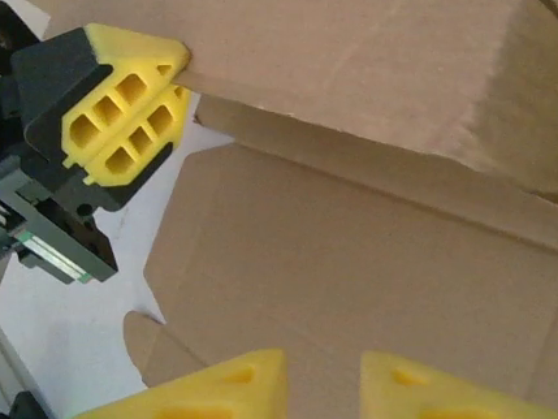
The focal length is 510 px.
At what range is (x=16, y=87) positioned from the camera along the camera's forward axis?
206 millimetres

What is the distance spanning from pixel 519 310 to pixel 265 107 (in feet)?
0.561

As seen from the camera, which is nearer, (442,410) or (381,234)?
(442,410)

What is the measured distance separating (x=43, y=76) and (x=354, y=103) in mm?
120

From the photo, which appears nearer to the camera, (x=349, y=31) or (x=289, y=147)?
(x=349, y=31)

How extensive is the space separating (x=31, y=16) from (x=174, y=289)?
1.370 ft

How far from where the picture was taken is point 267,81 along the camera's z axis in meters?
0.168

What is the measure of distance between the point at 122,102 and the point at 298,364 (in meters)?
0.209

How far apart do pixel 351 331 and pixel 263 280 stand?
0.082 meters

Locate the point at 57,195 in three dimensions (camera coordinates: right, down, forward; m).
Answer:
(-0.082, -0.005, 0.197)

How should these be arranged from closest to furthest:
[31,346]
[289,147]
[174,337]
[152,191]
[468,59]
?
[468,59], [289,147], [174,337], [152,191], [31,346]

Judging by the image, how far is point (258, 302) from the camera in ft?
1.199

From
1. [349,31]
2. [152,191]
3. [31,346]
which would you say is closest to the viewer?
[349,31]

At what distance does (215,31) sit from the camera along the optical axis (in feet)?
0.631

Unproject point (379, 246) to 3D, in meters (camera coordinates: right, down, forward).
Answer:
(0.061, 0.022, 0.309)

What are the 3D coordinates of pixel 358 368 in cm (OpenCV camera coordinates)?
(4.7, 9.4, 30.2)

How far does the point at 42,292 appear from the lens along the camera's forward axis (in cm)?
57.8

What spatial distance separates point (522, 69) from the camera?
119 mm

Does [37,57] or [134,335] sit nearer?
[37,57]

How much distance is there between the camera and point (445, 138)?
120 mm

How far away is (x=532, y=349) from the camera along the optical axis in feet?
0.790

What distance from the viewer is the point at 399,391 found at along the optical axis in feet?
0.241

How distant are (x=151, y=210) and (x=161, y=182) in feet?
0.087
